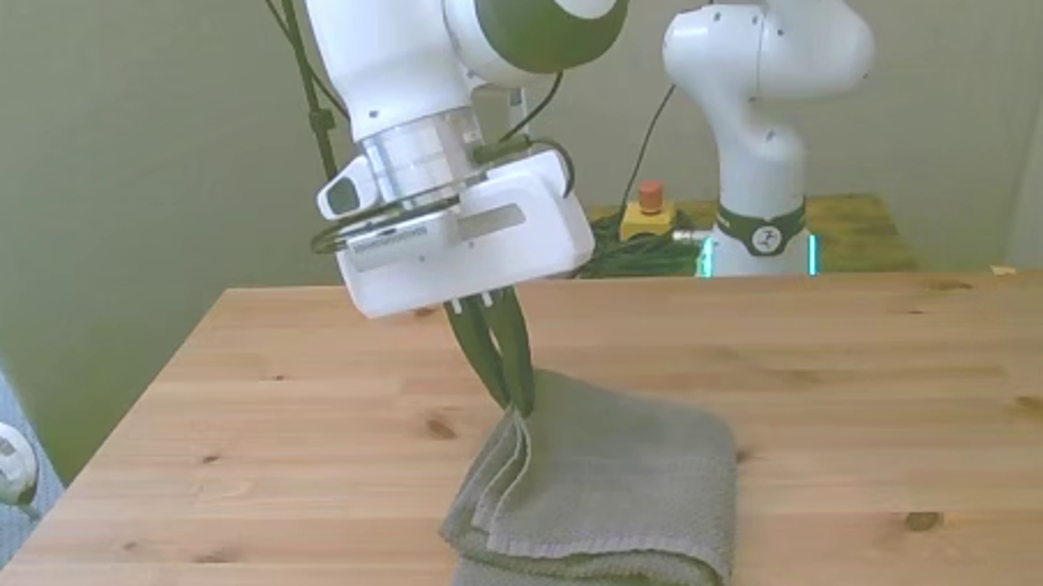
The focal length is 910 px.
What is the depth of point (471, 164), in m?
0.63
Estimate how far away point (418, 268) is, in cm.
66.6
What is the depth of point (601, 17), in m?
0.58
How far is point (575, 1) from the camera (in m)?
0.56
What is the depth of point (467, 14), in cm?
60.4
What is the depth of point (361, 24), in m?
0.58
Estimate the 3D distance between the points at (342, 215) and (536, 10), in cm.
21.1
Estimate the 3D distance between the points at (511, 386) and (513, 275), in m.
0.09
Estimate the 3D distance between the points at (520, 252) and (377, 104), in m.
0.13
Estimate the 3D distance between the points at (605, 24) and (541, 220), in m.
0.13
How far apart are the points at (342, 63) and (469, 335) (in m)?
0.21
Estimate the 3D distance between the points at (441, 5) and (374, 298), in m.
0.22
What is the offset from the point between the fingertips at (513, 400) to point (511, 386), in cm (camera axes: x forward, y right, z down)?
-1.8, 0.1, -1.1
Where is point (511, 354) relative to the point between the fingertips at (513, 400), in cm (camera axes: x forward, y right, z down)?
-2.1, 0.1, -3.6
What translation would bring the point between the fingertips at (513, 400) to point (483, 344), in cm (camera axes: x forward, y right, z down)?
-2.0, -2.0, -4.3
